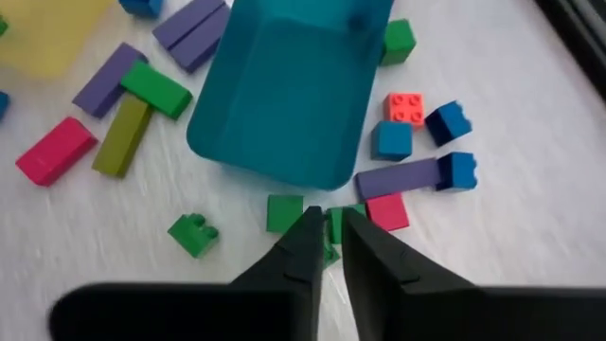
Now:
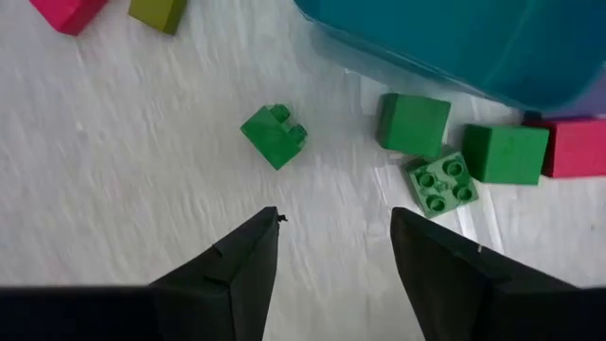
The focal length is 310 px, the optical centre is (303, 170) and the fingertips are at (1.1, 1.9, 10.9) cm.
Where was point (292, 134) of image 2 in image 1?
[204, 232]
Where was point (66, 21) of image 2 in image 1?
[45, 176]
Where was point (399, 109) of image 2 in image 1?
[271, 205]
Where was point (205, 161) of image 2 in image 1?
[143, 264]
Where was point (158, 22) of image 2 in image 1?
[112, 170]
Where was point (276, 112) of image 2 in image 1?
[193, 218]
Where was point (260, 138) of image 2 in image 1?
[182, 238]
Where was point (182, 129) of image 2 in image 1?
[125, 243]
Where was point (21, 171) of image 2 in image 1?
out of view
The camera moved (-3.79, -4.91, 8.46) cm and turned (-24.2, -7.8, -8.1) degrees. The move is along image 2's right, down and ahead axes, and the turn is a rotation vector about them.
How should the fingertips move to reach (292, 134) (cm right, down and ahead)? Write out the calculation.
Same point in image 1: (204, 232)
Lens distortion: small
Corrected for the turn = (204, 232) rotated by (24.2, 7.8, 8.1) degrees = (250, 88)
Parallax in y = 88 - 134 = -46 px
Pixels from centre = 88 - 170 = -82 px
Depth = (focal length * move down - pixels from centre * move ahead) / parallax = (310 * (-4.91) - (-82) * 8.46) / (-46) = (-1522.1 - (-693.72)) / (-46) = -828.38 / (-46) = 18.0 cm
Right of the camera = (x - centre x) * depth / focal length = (292 - 303) * 18.0 / 310 = -0.6 cm
Down from the camera = (y - centre y) * depth / focal length = (134 - 170) * 18.0 / 310 = -2.1 cm
From the fingertips = (right, down, depth) - fingertips = (-0.6, -2.1, 18.0) - (1.1, 1.9, 10.9) = (-1.7, -4.0, 7.1) cm
Would closing now pinch that exact spot? no
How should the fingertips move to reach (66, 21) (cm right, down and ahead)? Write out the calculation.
Same point in image 1: (45, 176)
Lens distortion: small
Corrected for the turn = (45, 176) rotated by (24.2, 7.8, 8.1) degrees = (98, 9)
Parallax in x = 98 - 66 = 32 px
Pixels from centre = 98 - 303 = -205 px
Depth = (focal length * move right - pixels from centre * move ahead) / parallax = (310 * (-3.79) - (-205) * 8.46) / 32 = (-1174.9 - (-1734.3)) / 32 = 559.4 / 32 = 17.5 cm
Right of the camera ≈ -13.6 cm
Down from the camera ≈ -8.6 cm
From the fingertips = (right, down, depth) - fingertips = (-13.6, -8.6, 17.5) - (1.1, 1.9, 10.9) = (-14.7, -10.5, 6.6) cm
Would closing now pinch that exact spot? no
